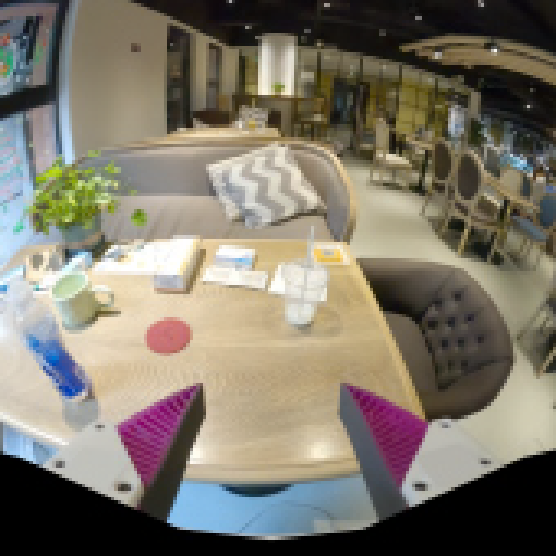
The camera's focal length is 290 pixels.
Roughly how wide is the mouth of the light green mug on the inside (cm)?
Approximately 8.9 cm.
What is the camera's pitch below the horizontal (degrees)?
Approximately 37°.
